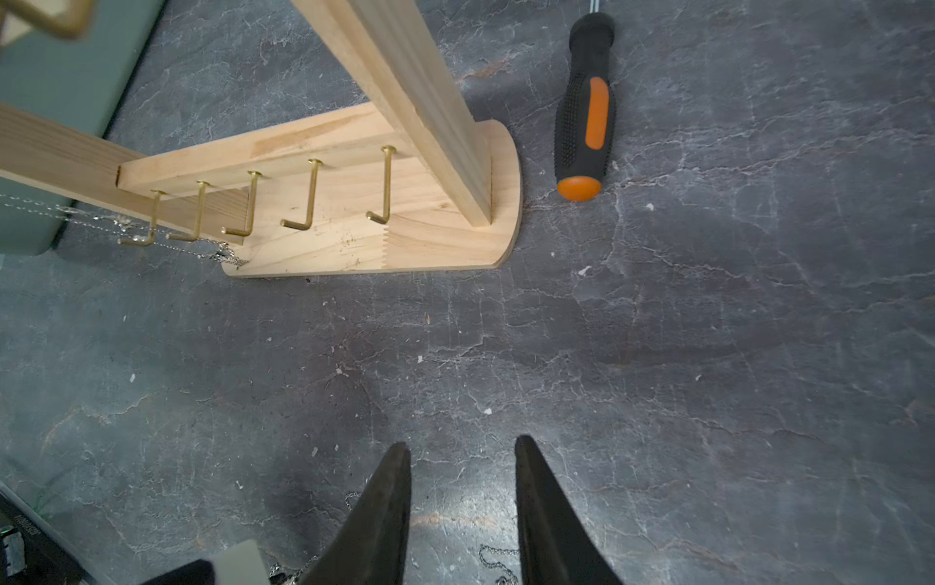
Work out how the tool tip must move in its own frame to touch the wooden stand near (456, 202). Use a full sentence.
Expressed in the hand's own frame, the displacement to the wooden stand near (456, 202) is 0.003 meters left, 0.047 meters up and 0.106 meters forward.
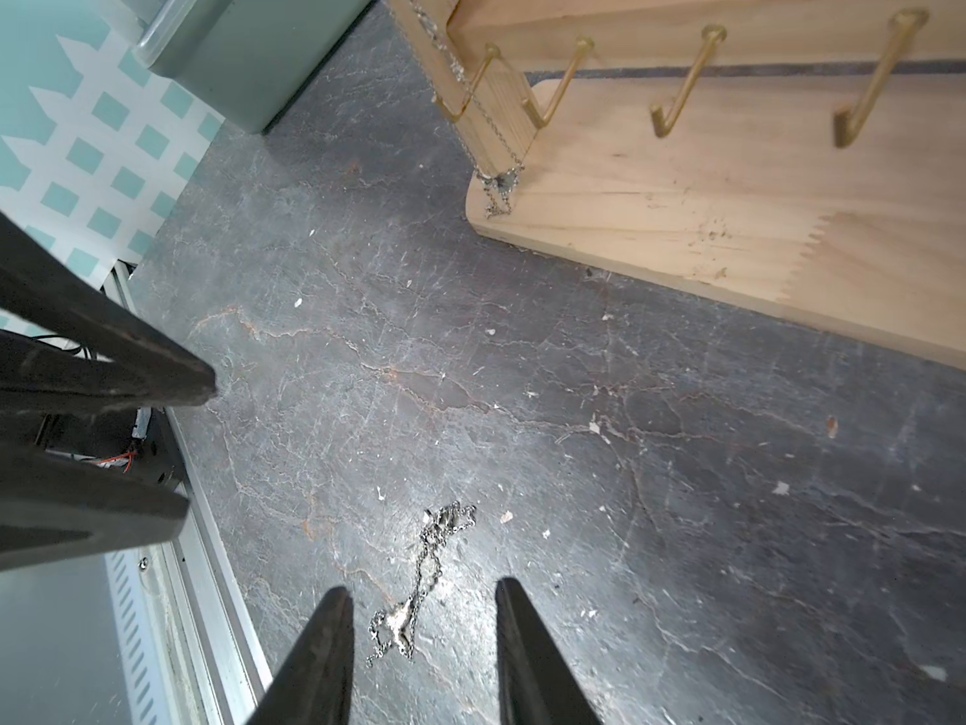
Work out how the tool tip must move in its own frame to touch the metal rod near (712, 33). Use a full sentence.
Expressed in the hand's own frame, the displacement to the metal rod near (712, 33) is 0.082 meters right, 0.114 meters up and 0.089 meters forward.
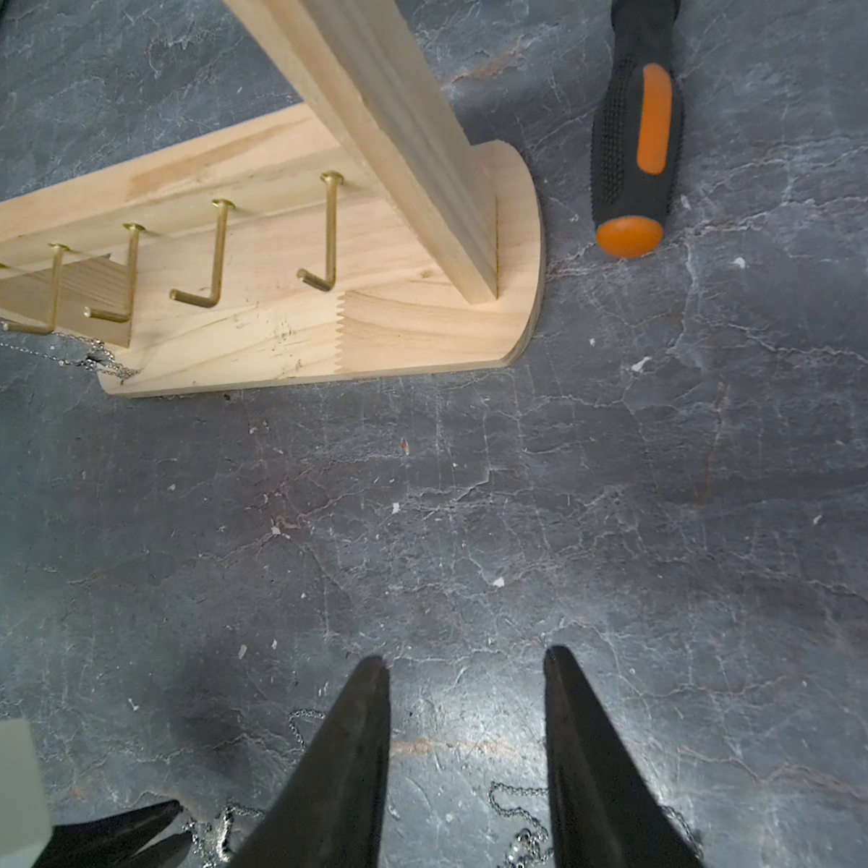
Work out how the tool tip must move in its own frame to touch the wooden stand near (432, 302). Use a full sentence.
Expressed in the hand's own frame, the displacement to the wooden stand near (432, 302) is 0.014 meters left, 0.037 meters up and 0.142 meters forward.
